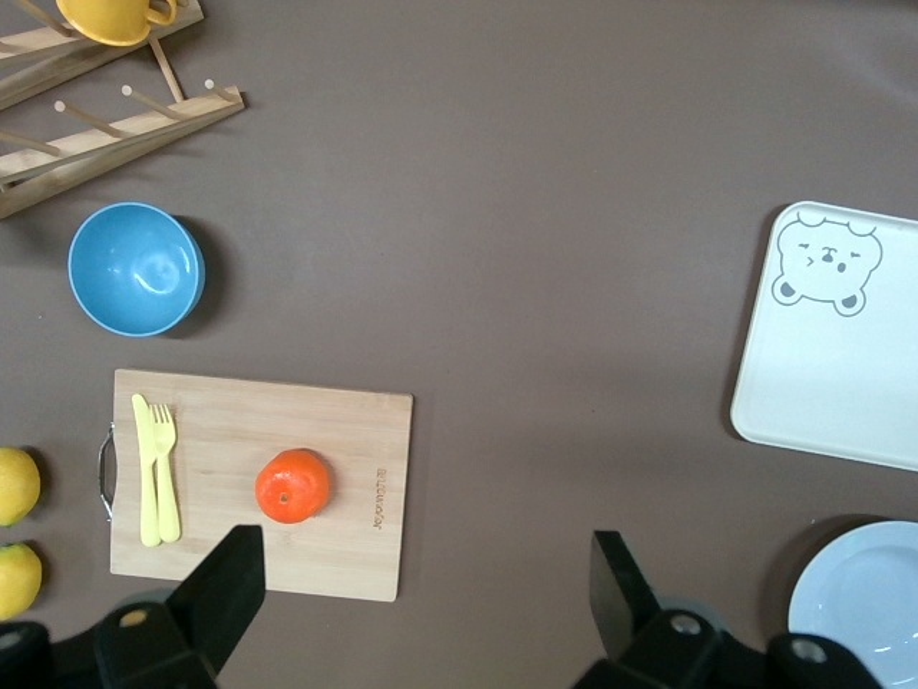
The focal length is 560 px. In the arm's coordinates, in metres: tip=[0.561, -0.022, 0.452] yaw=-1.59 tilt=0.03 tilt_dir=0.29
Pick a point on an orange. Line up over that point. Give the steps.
Orange: pixel (291, 484)
Where the gripper would land: (459, 383)
Error right in the image ≈ -0.170 m
Error up in the image ≈ -0.091 m
Image right, in the arm's axes = (cos(yaw), sin(yaw)) = (cos(-1.59), sin(-1.59)) = (-0.019, -1.000)
Image up, in the arm's axes = (-sin(yaw), cos(yaw)) = (1.000, -0.019)
Move = error right × image right + error up × image up = -0.170 × (-0.019, -1.000) + (-0.091) × (1.000, -0.019) = (-0.088, 0.172) m
New position = tip + move = (0.561, -0.022) + (-0.088, 0.172) = (0.473, 0.150) m
Distance to move = √((-0.088)² + 0.172²) = 0.193 m
Already lined up (within 0.02 m)? 0.193 ≥ 0.02, so no
